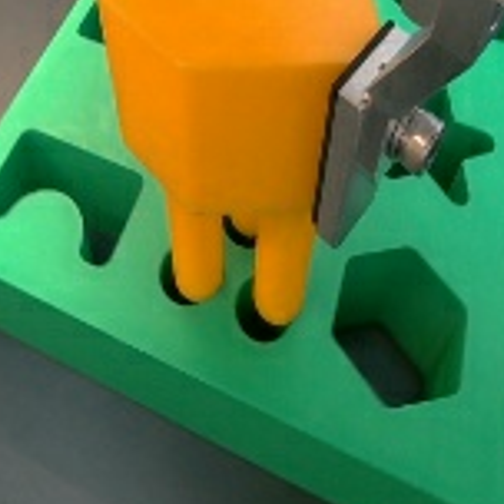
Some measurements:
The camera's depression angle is 58°.
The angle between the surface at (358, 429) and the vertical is 90°.
